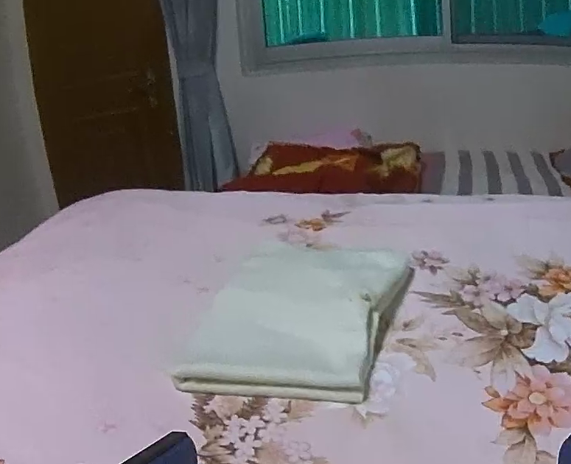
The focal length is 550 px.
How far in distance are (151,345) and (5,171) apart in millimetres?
2495

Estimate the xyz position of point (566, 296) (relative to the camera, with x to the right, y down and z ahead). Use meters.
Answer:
(0.312, 0.067, 0.554)

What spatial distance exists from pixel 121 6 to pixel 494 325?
2.386 metres

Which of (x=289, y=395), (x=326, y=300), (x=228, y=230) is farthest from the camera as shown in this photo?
(x=228, y=230)

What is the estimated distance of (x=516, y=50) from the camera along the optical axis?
2024 millimetres

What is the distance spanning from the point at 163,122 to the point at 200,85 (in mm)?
305

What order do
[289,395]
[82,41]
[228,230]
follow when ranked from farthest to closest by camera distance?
[82,41] > [228,230] > [289,395]

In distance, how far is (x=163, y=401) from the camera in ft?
1.478

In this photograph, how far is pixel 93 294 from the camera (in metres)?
0.669

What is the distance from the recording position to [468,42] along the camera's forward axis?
2.100 m

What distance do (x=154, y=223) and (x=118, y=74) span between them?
1809 millimetres

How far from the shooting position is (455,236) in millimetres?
757

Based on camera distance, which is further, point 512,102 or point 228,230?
point 512,102

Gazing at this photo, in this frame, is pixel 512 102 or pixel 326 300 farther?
pixel 512 102

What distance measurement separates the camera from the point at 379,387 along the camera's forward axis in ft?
1.459

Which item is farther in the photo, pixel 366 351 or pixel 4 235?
pixel 4 235

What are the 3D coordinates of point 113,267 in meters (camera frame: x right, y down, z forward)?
(-0.243, 0.044, 0.749)

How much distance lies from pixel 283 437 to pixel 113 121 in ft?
7.987

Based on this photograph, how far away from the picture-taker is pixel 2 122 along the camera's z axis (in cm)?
256.6

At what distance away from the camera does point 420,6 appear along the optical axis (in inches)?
83.66

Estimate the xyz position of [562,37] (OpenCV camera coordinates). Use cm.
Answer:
(110.6, -85.1, 198.6)

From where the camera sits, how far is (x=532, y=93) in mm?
2048

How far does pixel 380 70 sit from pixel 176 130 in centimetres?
95.5
